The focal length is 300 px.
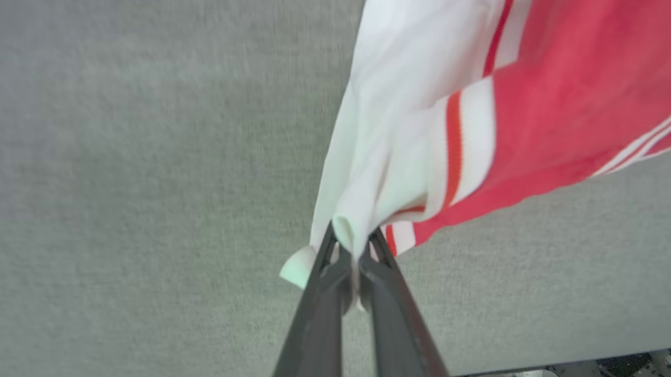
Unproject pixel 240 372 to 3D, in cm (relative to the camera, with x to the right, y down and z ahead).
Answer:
(-5.3, 10.3, 17.5)

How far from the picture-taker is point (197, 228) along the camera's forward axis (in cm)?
14.7

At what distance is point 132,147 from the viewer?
0.456ft

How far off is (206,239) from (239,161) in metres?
0.042

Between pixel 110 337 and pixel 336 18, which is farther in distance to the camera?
pixel 110 337

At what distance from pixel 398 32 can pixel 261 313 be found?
0.147 metres

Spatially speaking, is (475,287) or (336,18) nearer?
(336,18)

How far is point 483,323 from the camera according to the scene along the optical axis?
0.550 feet

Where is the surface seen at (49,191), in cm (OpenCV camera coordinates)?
(-13.7, 0.1, 14.8)

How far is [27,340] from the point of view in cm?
17.8

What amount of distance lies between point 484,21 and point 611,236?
0.137 m

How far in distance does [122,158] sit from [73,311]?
9.6 centimetres

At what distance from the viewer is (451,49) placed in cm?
11.1

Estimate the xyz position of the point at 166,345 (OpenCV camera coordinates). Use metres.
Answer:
(-0.091, 0.085, 0.170)

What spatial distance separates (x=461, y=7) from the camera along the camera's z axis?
0.110 metres

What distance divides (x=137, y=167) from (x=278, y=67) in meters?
0.079

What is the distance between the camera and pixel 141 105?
0.134 m

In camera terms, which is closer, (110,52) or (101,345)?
(110,52)

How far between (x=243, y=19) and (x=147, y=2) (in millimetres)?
42

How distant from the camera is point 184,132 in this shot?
135mm

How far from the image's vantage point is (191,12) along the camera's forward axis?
125 mm
